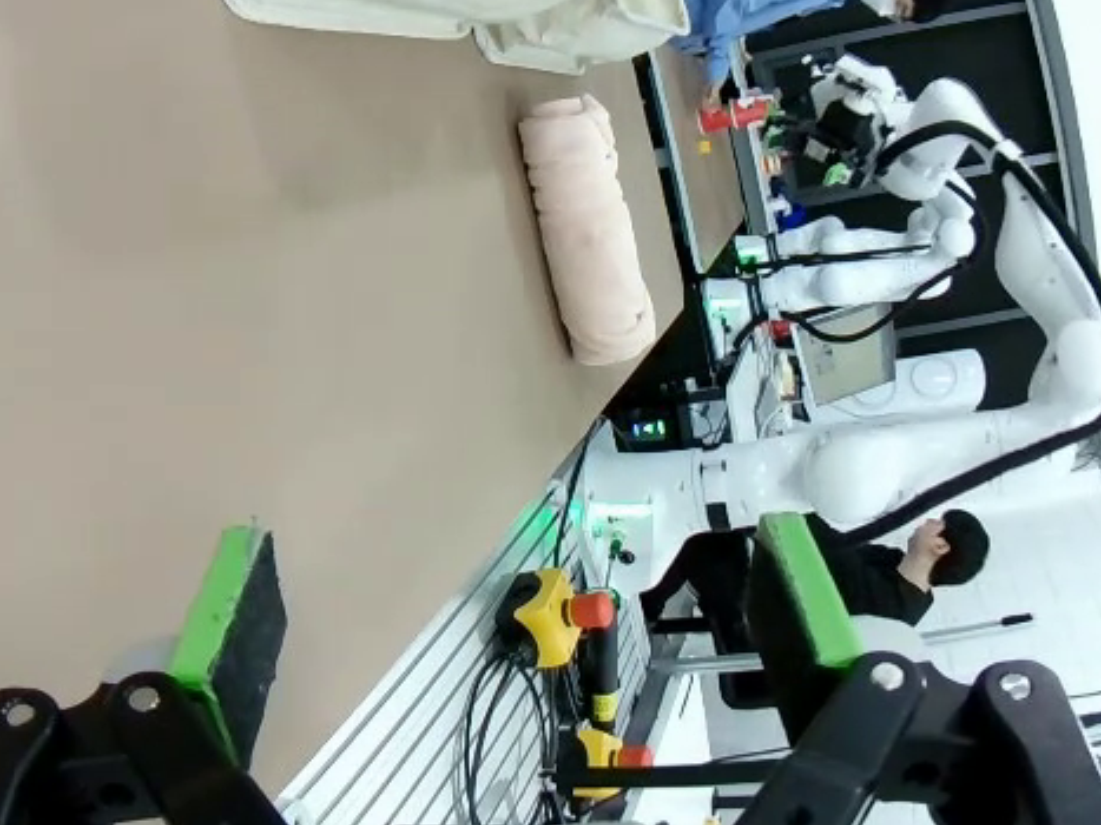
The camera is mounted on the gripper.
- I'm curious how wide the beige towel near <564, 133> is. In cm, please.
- 7cm
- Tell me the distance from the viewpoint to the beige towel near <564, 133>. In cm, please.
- 65cm
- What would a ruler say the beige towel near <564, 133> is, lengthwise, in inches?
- 8in
